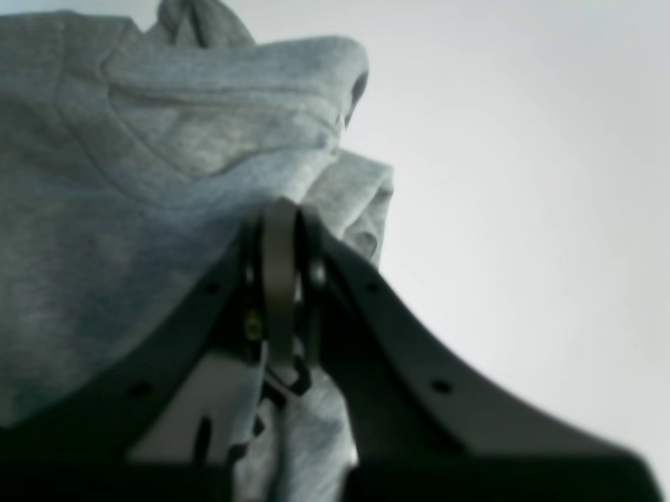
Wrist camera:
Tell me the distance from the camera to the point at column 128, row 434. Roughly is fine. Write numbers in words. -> two inches
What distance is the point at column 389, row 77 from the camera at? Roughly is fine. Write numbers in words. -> nine inches
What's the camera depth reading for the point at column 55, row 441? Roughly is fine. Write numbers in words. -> two inches
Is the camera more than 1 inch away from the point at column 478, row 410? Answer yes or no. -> yes
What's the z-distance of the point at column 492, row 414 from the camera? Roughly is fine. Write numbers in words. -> two inches
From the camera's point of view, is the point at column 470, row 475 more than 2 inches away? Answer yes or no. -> no
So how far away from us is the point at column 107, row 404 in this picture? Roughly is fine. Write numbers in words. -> two inches
